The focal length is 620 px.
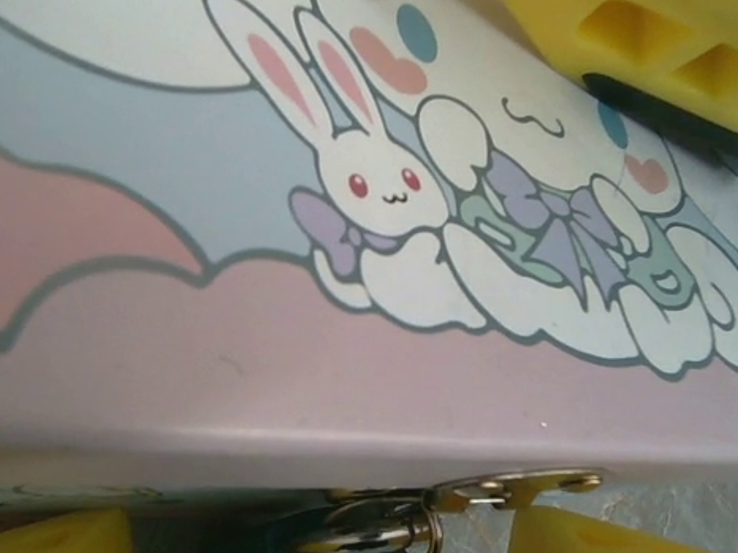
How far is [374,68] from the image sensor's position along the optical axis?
0.060 metres

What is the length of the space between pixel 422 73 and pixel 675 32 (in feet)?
0.087

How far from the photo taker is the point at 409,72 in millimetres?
63

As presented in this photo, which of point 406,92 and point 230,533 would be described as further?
point 230,533

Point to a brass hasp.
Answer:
(518,484)

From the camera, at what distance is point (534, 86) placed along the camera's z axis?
0.247 feet

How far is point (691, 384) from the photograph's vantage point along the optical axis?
7.3 centimetres

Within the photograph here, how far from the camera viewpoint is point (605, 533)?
82 millimetres

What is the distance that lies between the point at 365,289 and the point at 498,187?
0.071 feet

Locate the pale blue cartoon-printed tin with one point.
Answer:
[132, 241]

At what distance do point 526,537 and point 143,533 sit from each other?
6.1cm

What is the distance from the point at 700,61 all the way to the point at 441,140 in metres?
0.034

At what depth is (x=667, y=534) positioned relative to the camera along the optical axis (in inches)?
7.09

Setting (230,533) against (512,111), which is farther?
(230,533)

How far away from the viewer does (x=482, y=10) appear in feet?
0.244

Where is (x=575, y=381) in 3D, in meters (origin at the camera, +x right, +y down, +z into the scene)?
(0.020, 0.010, 0.062)

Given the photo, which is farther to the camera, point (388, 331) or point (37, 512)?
point (37, 512)

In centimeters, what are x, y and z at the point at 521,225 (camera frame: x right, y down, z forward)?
(1.5, -0.5, 6.4)

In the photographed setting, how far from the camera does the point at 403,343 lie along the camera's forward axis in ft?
0.167
